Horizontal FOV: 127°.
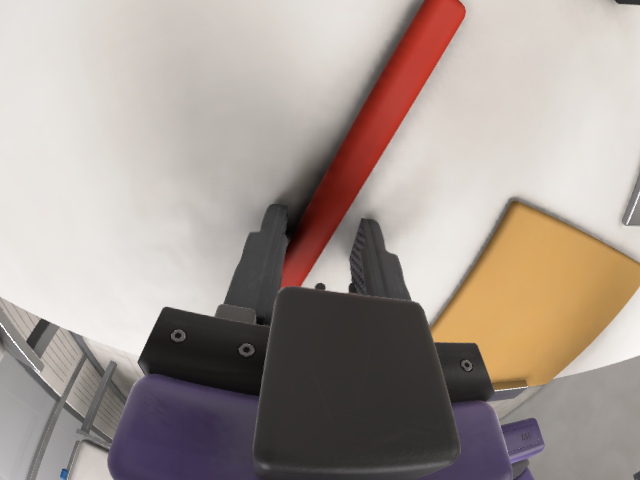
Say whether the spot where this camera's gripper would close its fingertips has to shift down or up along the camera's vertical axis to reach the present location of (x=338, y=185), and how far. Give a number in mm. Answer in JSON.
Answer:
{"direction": "up", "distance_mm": 20}

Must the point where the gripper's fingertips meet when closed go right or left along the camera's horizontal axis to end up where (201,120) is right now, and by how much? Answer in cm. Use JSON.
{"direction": "left", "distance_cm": 5.7}

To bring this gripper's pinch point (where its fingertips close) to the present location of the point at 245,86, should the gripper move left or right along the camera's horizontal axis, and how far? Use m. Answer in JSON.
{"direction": "left", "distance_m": 0.034}

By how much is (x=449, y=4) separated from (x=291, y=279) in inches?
6.12

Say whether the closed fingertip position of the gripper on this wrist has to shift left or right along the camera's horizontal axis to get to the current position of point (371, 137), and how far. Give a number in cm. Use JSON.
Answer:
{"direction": "right", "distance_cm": 2.1}

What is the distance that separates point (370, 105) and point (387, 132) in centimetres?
1.3

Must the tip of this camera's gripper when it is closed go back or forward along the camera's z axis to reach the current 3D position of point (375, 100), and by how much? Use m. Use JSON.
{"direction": "back", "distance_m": 0.052}

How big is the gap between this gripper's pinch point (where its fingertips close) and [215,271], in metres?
0.07

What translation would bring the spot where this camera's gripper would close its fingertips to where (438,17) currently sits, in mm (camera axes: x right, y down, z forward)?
(46, -83, -75)

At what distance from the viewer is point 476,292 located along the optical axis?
174 mm

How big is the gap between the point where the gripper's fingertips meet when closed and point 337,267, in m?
0.03

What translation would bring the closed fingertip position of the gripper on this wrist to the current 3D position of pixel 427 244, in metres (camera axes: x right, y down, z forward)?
(0.063, 0.007, 0.004)

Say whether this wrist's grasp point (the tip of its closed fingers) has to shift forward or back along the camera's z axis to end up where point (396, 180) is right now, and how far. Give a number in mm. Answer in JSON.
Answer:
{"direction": "back", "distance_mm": 19}

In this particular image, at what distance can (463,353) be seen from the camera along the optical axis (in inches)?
2.92

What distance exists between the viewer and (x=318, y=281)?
179mm

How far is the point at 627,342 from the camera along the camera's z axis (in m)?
0.28

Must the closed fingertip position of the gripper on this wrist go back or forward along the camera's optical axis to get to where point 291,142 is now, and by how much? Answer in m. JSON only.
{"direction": "back", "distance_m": 0.029}

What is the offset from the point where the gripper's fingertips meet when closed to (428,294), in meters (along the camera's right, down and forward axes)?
(0.074, 0.041, 0.027)

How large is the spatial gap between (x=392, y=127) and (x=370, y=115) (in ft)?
0.04

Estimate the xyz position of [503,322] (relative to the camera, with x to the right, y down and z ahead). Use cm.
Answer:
(14.9, 6.7, 19.5)
